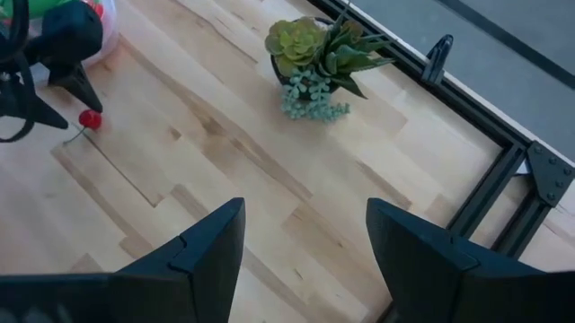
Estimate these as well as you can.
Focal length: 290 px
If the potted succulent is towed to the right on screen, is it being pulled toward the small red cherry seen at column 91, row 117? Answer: No.
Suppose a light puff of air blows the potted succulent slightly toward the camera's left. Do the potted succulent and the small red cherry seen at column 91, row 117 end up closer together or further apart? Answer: Closer together.
